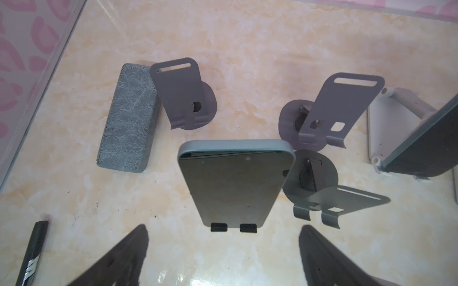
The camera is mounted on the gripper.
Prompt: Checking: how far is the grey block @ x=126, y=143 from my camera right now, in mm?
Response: Depth: 237 millimeters.

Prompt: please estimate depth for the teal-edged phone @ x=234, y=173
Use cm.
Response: Its depth is about 10.4 centimeters.

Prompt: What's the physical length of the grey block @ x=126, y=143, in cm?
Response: 15.8 centimeters, roughly.

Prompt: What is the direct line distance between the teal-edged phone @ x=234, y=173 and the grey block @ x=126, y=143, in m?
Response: Just about 0.202 meters.

